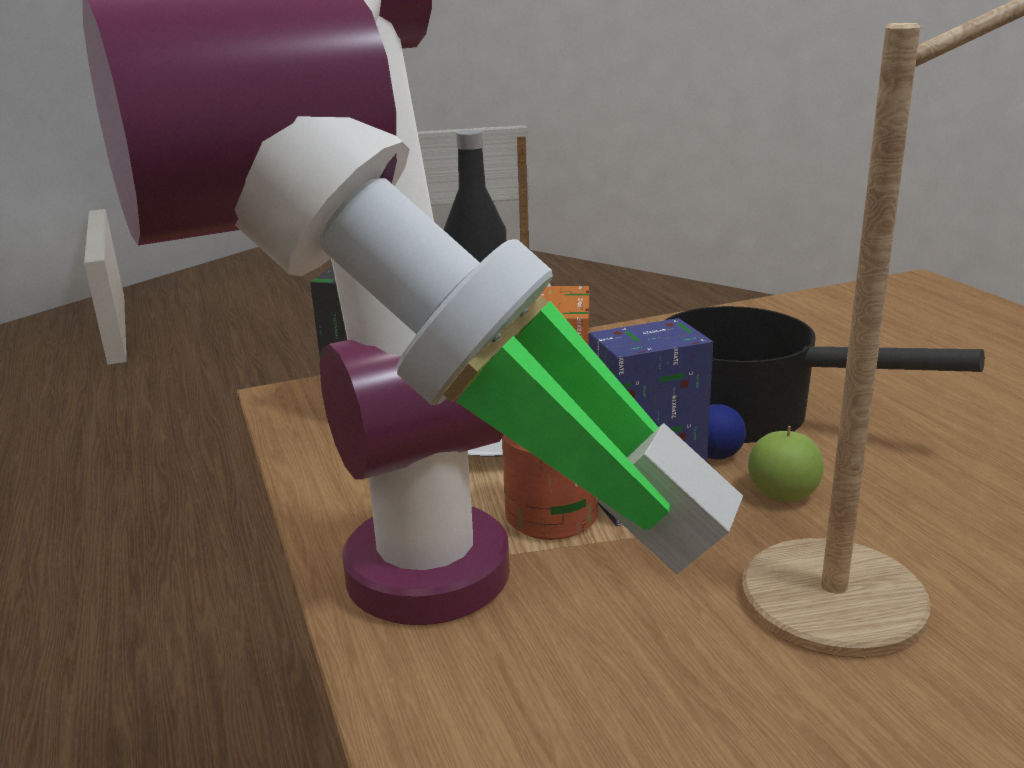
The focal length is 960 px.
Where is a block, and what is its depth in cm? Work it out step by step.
Pixel: (687, 498)
Edge pixels: (628, 459), (717, 541)
Apparent span = sqrt((717 - 628)**2 + (541 - 459)**2) = 121 px
Real span ~ 5.4 cm
Distance = focal length * real span / apparent span = 960 * 5.4 / 121 = 42.8 cm
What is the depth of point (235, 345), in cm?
365.5
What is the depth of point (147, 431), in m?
3.00
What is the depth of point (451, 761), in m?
0.63
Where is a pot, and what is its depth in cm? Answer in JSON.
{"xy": [787, 378], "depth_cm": 100.1}
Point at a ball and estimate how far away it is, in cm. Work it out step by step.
Pixel: (724, 432)
Edge pixels: (725, 458), (728, 406)
Apparent span = sqrt((728 - 725)**2 + (458 - 406)**2) = 52 px
Real span ~ 5.4 cm
Distance = focal length * real span / apparent span = 960 * 5.4 / 52 = 99.7 cm
